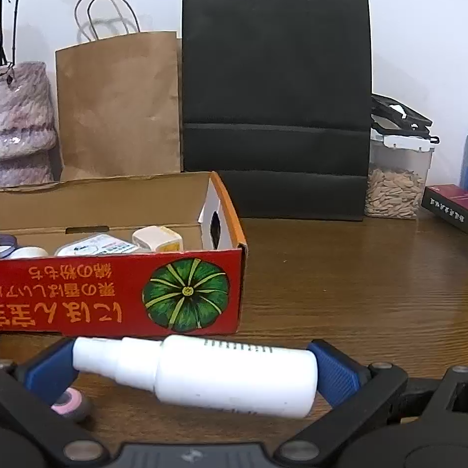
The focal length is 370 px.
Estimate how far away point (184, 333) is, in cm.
26.4
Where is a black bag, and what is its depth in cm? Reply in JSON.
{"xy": [276, 100], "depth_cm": 43.7}
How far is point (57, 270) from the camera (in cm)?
23.5
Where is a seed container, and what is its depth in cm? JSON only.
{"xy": [397, 176], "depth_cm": 46.1}
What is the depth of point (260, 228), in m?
0.461
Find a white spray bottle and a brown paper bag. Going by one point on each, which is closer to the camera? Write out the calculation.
White spray bottle: pixel (207, 373), depth ≈ 11.7 cm
Brown paper bag: pixel (118, 105), depth ≈ 50.2 cm
Depths: 11.7 < 50.2
Answer: white spray bottle
